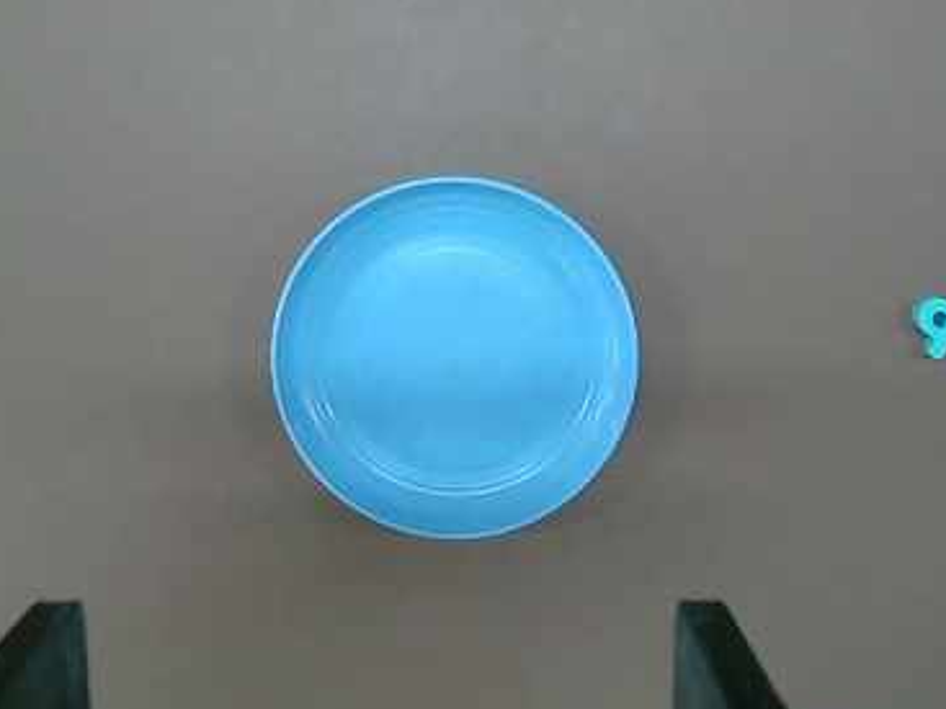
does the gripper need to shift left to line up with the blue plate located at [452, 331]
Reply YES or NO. NO
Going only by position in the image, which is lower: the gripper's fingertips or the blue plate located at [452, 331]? the gripper's fingertips
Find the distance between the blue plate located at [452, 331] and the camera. 21.9 inches
